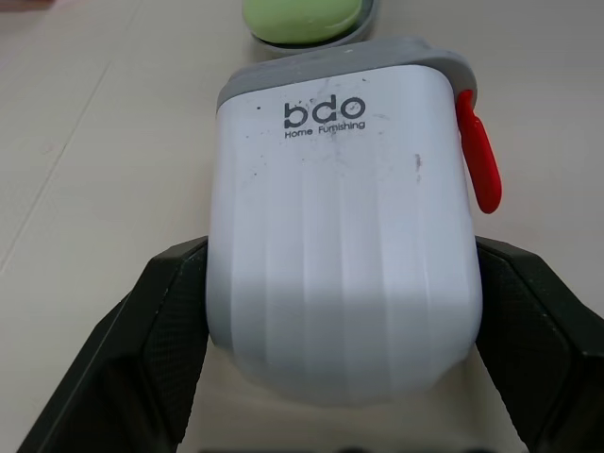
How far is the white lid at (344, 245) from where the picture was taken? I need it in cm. 7.3 centimetres.
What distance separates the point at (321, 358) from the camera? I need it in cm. 6.9 centimetres.
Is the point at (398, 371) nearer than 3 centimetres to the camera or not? No.
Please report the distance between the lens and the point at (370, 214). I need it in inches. 2.9 inches.
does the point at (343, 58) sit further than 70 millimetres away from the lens Yes.
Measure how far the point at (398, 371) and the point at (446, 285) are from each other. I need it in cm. 1.8 centimetres.
